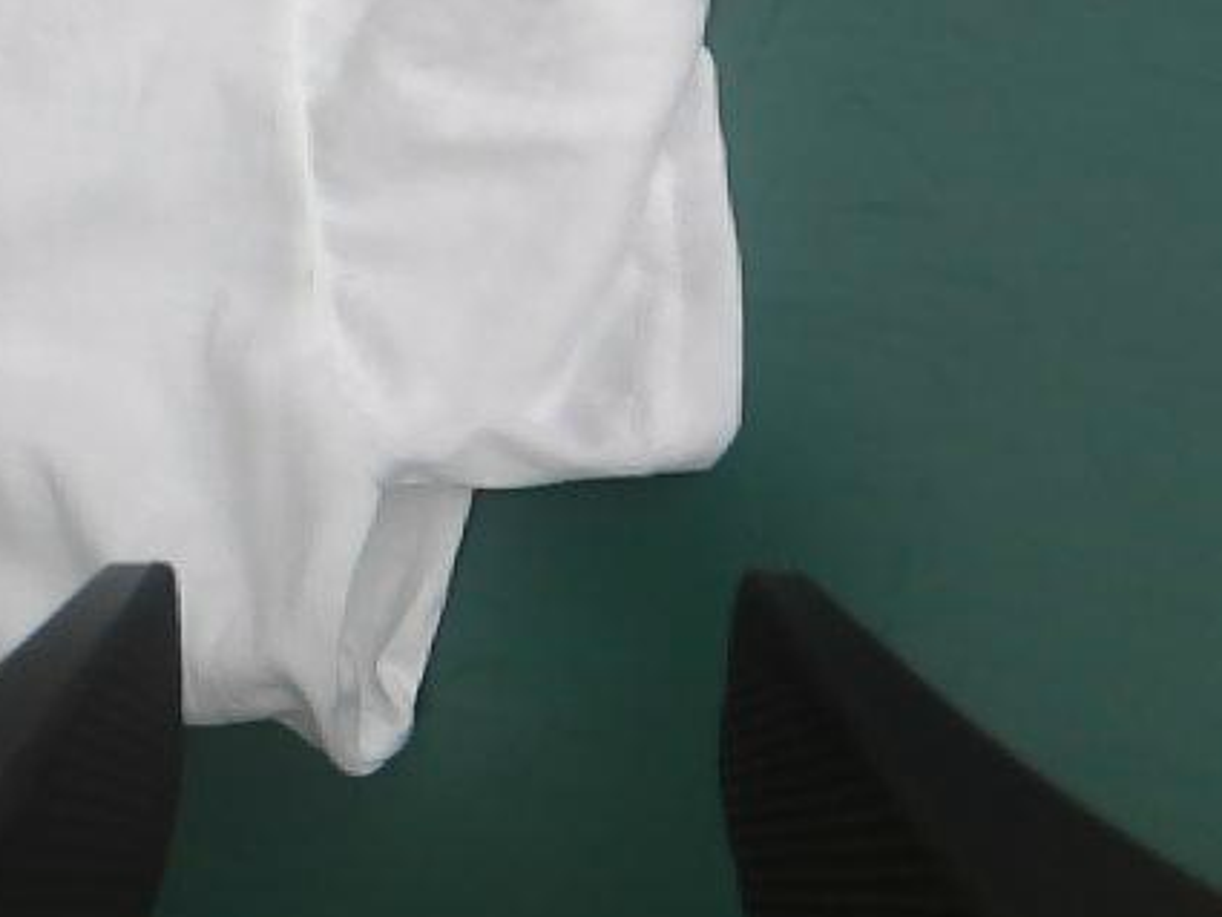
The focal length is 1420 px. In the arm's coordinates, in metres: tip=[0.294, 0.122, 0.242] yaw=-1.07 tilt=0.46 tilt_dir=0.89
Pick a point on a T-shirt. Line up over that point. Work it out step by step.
T-shirt: at (116, 116)
Spot straight below the gripper: (592, 511)
Gap right in the picture ≈ -0.100 m
Gap up in the picture ≈ 0.079 m
Picture right, in the arm's axes = (cos(yaw), sin(yaw)) = (cos(-1.07), sin(-1.07)) = (0.480, -0.877)
Picture up, in the arm's axes = (-sin(yaw), cos(yaw)) = (0.877, 0.480)
Move = gap right * picture right + gap up * picture up = -0.100 * (0.480, -0.877) + 0.079 * (0.877, 0.480) = (0.021, 0.126) m
Target = tip + move = (0.294, 0.122) + (0.021, 0.126) = (0.315, 0.248) m
Distance to move = sqrt(0.021^2 + 0.126^2) = 0.128 m
Lined up already (within 0.02 m)? 0.128 >= 0.02, so no
